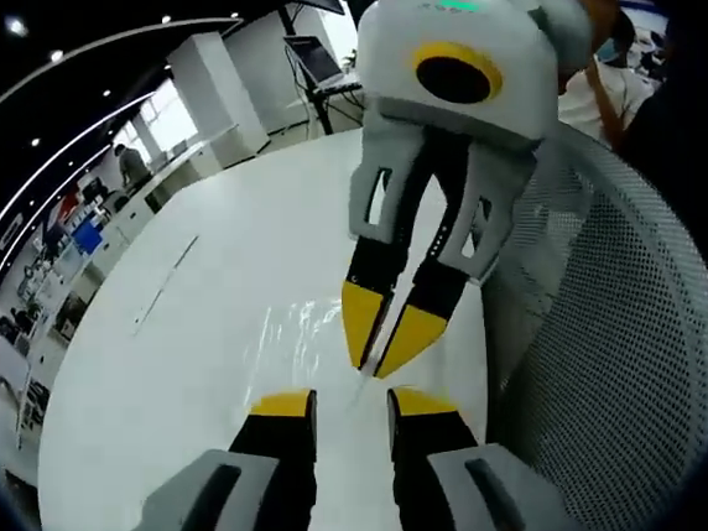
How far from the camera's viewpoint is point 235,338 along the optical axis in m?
0.31

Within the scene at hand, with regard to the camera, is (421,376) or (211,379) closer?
(421,376)

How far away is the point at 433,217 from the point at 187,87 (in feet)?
15.72

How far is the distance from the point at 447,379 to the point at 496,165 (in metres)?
0.18

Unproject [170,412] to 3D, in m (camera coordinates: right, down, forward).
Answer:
(-0.244, 0.195, 0.243)

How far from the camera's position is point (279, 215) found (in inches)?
19.38

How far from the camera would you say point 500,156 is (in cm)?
9.6

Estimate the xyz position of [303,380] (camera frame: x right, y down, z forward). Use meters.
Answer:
(-0.050, 0.115, 0.242)

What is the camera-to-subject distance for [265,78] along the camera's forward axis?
375.2 cm

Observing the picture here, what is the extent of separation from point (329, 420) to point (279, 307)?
161 millimetres

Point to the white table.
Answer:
(167, 379)

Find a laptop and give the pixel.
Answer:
(316, 60)

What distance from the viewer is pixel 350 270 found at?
0.13m

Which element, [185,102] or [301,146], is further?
[185,102]

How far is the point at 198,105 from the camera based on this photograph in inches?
125.80

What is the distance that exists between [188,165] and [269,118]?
8.622 ft

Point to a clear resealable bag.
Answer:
(297,329)

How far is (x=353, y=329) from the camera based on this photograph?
0.437 feet

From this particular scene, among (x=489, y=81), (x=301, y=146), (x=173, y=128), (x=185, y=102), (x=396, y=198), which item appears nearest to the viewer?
(x=489, y=81)

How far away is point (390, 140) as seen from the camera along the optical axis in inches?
4.43
